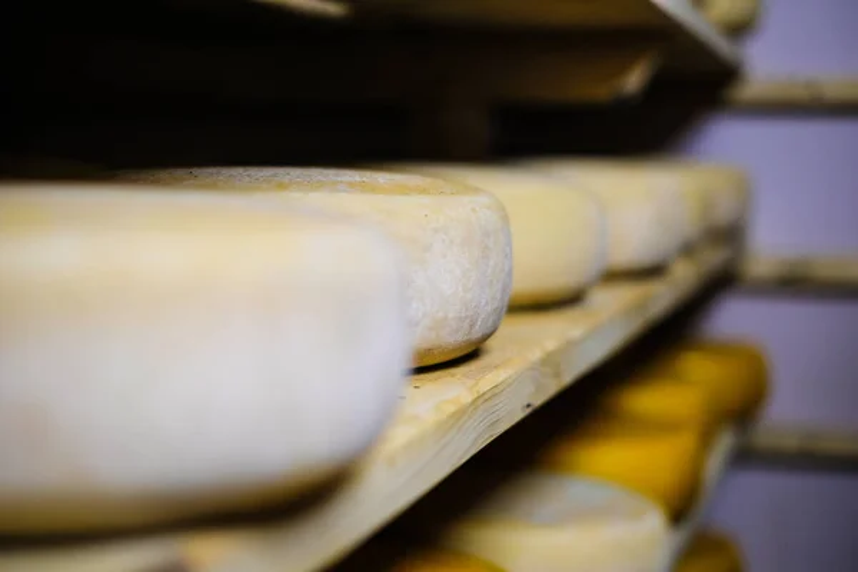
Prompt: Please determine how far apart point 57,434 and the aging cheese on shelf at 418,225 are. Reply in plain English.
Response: Around 34.1 centimeters.

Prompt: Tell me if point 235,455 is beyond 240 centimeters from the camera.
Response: Nope.

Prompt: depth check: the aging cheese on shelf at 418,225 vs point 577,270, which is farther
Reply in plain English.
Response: Point 577,270 sits farther back.

